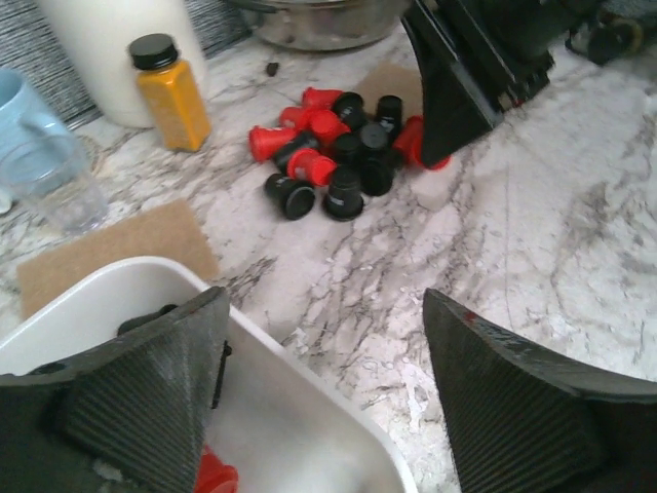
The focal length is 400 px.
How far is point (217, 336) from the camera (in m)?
0.135
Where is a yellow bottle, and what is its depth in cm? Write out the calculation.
Pixel: (165, 79)
Edge pixels: (147, 101), (195, 84)
Apparent size = sqrt((195 - 147)^2 + (101 - 84)^2) = 51 px
Real size: about 4.8 cm
Distance = focal length * real size / apparent size = 400 * 4.8 / 51 = 37.6 cm
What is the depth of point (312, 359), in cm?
28.1
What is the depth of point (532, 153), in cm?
39.3
